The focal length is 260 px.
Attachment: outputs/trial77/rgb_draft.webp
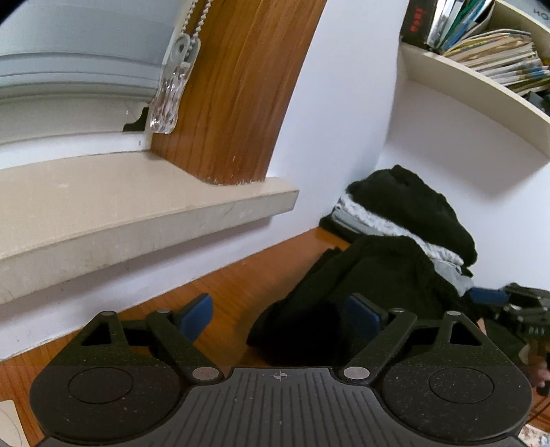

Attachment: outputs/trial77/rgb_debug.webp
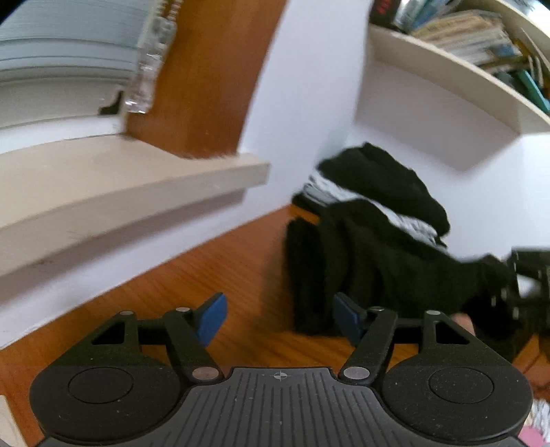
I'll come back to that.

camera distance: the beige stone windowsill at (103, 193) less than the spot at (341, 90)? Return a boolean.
true
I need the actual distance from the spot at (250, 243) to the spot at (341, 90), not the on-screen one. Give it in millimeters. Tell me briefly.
About 398 millimetres.
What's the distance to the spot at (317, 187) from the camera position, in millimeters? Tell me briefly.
Depth: 564 millimetres.
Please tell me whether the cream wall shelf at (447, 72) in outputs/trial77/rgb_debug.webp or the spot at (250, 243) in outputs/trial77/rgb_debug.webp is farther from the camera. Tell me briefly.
Farther: the cream wall shelf at (447, 72) in outputs/trial77/rgb_debug.webp
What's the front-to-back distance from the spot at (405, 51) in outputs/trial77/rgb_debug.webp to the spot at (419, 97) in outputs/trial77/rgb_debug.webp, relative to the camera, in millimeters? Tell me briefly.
About 149 millimetres further away.
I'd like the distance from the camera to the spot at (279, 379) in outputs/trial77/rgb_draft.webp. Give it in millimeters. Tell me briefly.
Roughly 57 millimetres.
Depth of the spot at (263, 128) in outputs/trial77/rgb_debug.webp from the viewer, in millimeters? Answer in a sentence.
It's roughly 308 millimetres from the lens.
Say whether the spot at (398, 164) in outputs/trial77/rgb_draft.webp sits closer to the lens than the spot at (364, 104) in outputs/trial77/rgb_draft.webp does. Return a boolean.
false
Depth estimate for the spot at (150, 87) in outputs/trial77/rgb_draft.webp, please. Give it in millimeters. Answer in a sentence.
It's 178 millimetres away.
